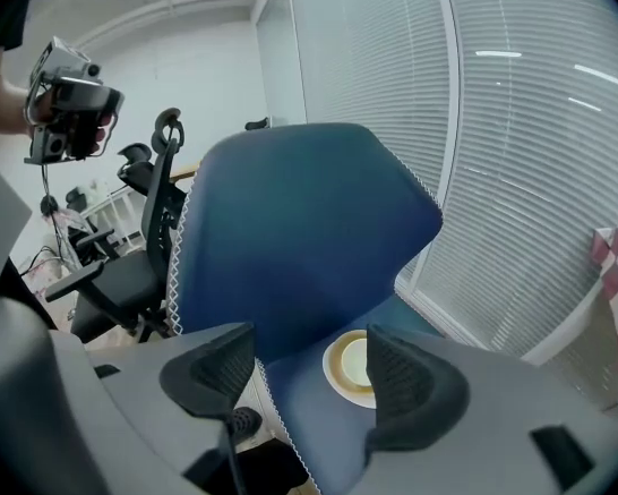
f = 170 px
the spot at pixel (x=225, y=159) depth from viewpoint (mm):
184
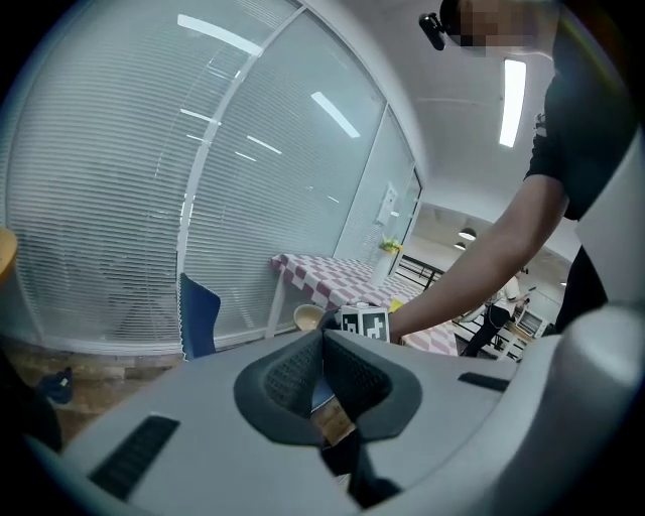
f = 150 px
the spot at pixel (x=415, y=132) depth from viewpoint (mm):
1704
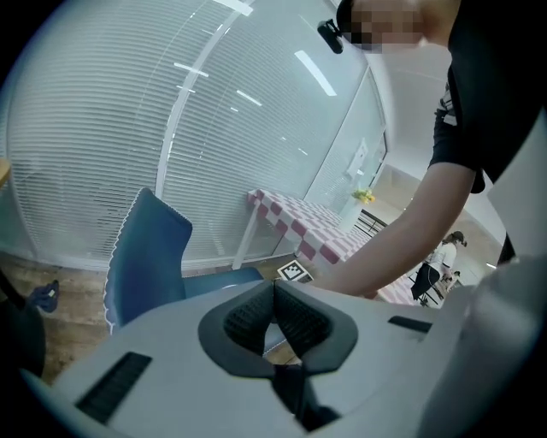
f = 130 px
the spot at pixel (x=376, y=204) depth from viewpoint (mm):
4028
